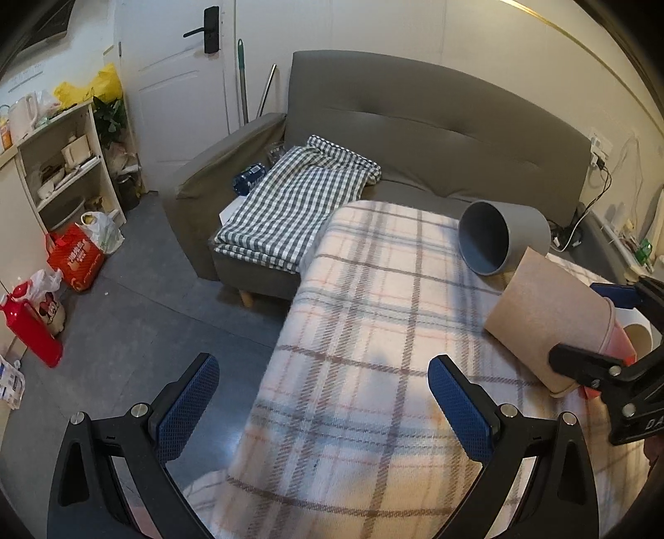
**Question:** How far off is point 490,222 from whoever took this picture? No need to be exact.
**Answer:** roughly 21 cm

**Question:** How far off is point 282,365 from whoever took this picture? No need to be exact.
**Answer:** roughly 15 cm

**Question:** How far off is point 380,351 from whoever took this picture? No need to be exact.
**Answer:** roughly 16 cm

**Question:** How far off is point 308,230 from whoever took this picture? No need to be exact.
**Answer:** roughly 55 cm

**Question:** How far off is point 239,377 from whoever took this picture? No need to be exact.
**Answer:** roughly 66 cm

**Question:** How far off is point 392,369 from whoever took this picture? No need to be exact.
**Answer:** roughly 15 cm

